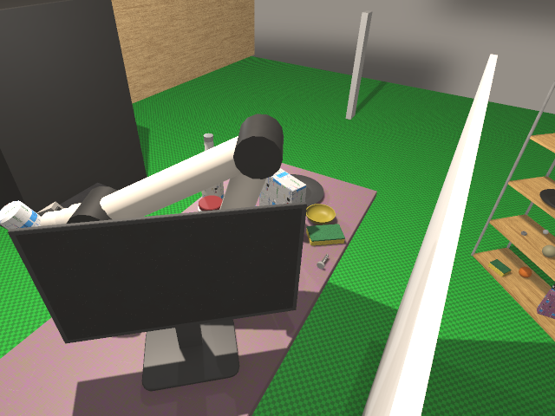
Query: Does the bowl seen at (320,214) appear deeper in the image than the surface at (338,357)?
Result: No.
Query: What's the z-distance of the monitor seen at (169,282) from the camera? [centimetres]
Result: 76
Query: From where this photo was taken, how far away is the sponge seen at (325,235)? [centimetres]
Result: 124
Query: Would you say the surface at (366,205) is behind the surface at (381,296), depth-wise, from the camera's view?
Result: No.
